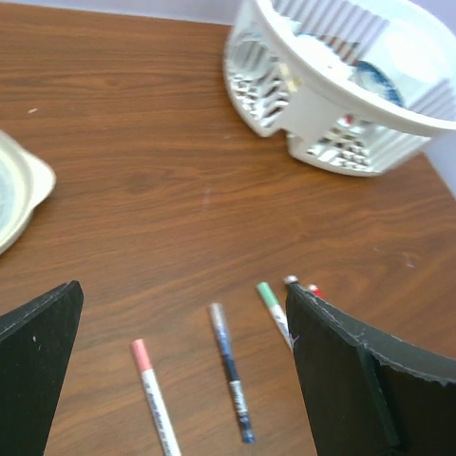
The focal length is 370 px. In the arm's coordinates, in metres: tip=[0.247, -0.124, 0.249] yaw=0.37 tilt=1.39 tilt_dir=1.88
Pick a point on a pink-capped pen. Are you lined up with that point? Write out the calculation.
Pink-capped pen: at (154, 394)
Spot straight below the gripper: (108, 382)
Error right in the picture ≈ 0.042 m
Error up in the picture ≈ -0.010 m
Picture right, in the arm's axes = (cos(yaw), sin(yaw)) = (cos(0.37), sin(0.37)) = (0.932, 0.362)
Picture up, in the arm's axes = (-sin(yaw), cos(yaw)) = (-0.362, 0.932)
Move = error right × picture right + error up × picture up = 0.042 × (0.932, 0.362) + (-0.010) × (-0.362, 0.932) = (0.043, 0.006) m
New position = tip + move = (0.247, -0.124) + (0.043, 0.006) = (0.290, -0.118) m
Distance to move = √(0.043² + 0.006²) = 0.043 m
Lined up (within 0.02 m)? 0.043 ≥ 0.02, so no
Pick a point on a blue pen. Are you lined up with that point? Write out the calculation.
Blue pen: at (232, 370)
Spot straight below the gripper: (108, 382)
Error right in the picture ≈ 0.124 m
Error up in the picture ≈ 0.016 m
Picture right, in the arm's axes = (cos(yaw), sin(yaw)) = (cos(0.37), sin(0.37)) = (0.932, 0.362)
Picture up, in the arm's axes = (-sin(yaw), cos(yaw)) = (-0.362, 0.932)
Move = error right × picture right + error up × picture up = 0.124 × (0.932, 0.362) + 0.016 × (-0.362, 0.932) = (0.110, 0.060) m
New position = tip + move = (0.247, -0.124) + (0.110, 0.060) = (0.357, -0.064) m
Distance to move = √(0.110² + 0.060²) = 0.125 m
Lined up (within 0.02 m)? 0.125 ≥ 0.02, so no
